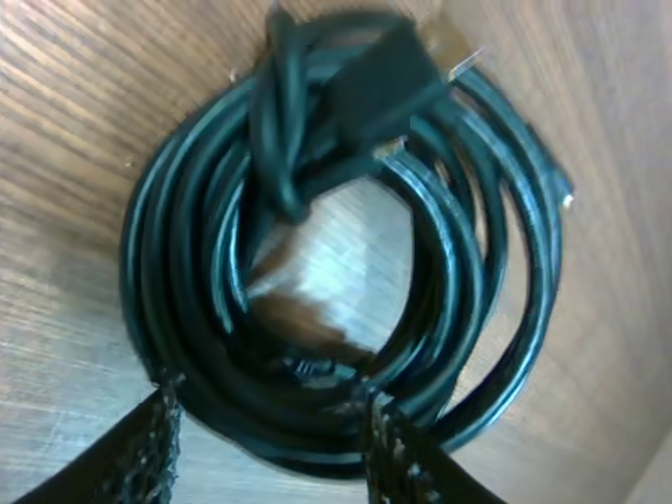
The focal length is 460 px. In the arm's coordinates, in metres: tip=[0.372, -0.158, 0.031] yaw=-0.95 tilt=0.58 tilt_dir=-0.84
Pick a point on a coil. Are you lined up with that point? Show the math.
Coil: at (179, 282)
Spot straight below the gripper: (221, 358)
Error right in the picture: about -0.007 m
Error up in the picture: about 0.020 m
Picture right, in the arm's axes = (cos(yaw), sin(yaw)) = (cos(-0.95), sin(-0.95)) = (0.582, -0.813)
Picture up, in the arm's axes = (-sin(yaw), cos(yaw)) = (0.813, 0.582)
Move = error right * picture right + error up * picture up = -0.007 * (0.582, -0.813) + 0.020 * (0.813, 0.582) = (0.012, 0.017) m
Target = tip + move = (0.372, -0.158) + (0.012, 0.017) = (0.384, -0.141) m
Distance to move = sqrt(0.012^2 + 0.017^2) = 0.021 m
Lined up (within 0.02 m)? 0.021 >= 0.02, so no
